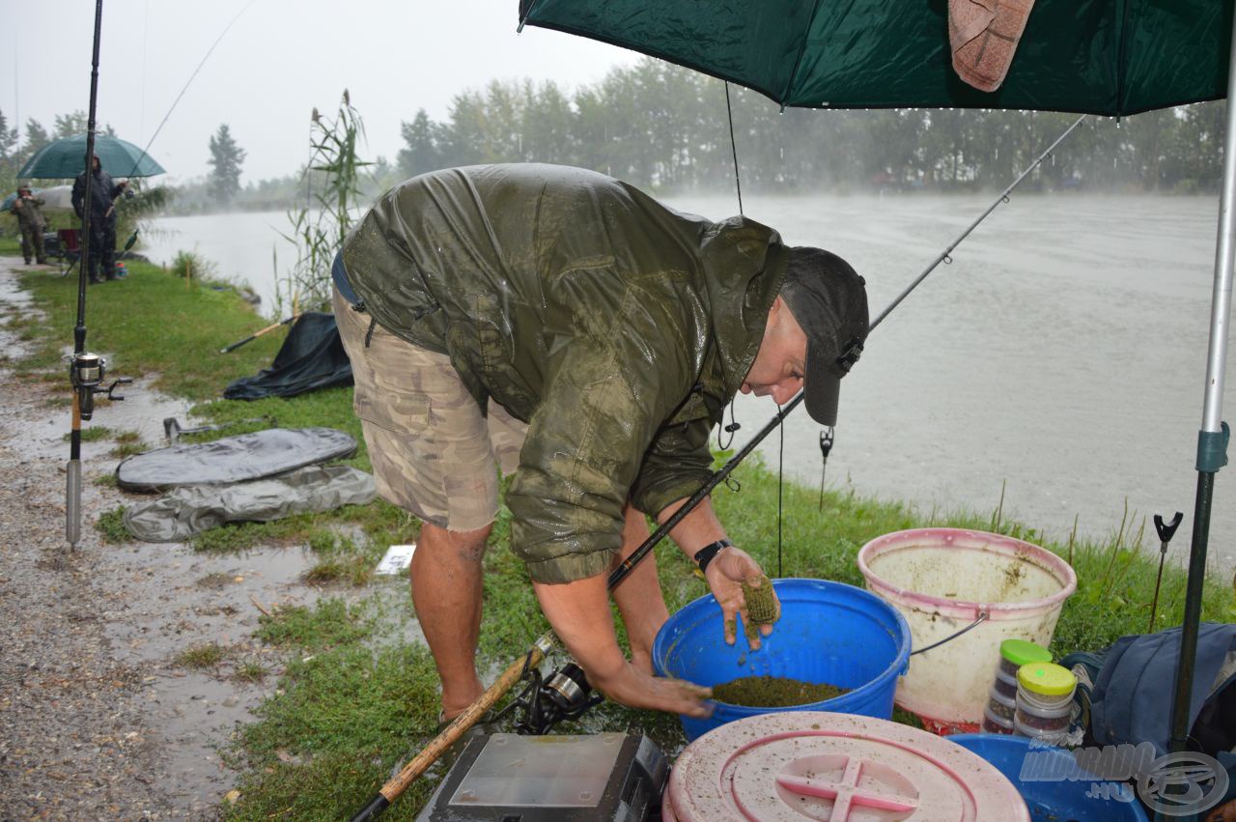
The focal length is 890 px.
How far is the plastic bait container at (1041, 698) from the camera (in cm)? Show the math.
Endpoints: (1051, 662), (1051, 743)
True span ≈ 17.8 cm
Span in the image = 743 - 662 = 81 px
Depth = focal length · true span / span in the image = 890 · 17.8 / 81 = 195.6 cm
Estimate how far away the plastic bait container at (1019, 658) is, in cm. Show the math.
Endpoints: (999, 660), (1052, 660)
True span ≈ 12.9 cm
Span in the image = 1052 - 999 = 53 px
Depth = focal length · true span / span in the image = 890 · 12.9 / 53 = 216.6 cm
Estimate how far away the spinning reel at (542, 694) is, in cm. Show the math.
Endpoints: (494, 721), (577, 665)
True span ≈ 22.6 cm
Span in the image = √((577 - 494)² + (721 - 665)²) = 100 px
Depth = focal length · true span / span in the image = 890 · 22.6 / 100 = 201.1 cm
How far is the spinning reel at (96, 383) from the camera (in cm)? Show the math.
Endpoints: (89, 352), (89, 420)
True span ≈ 27.8 cm
Span in the image = 420 - 352 = 68 px
Depth = focal length · true span / span in the image = 890 · 27.8 / 68 = 363.9 cm
